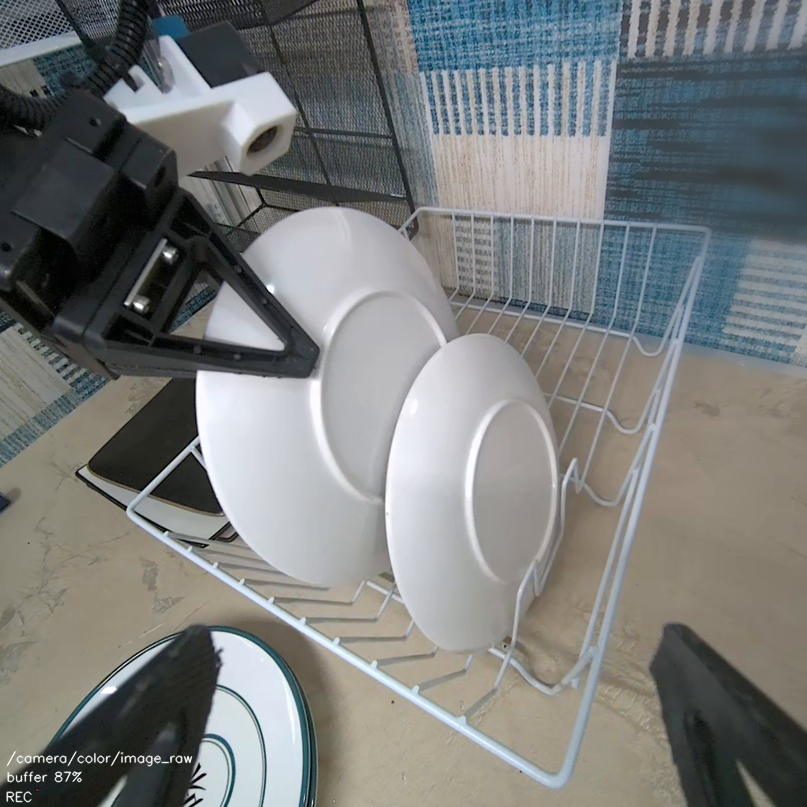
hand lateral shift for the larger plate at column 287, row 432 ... Left 6.6 cm
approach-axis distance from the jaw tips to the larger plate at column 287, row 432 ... 11.8 cm
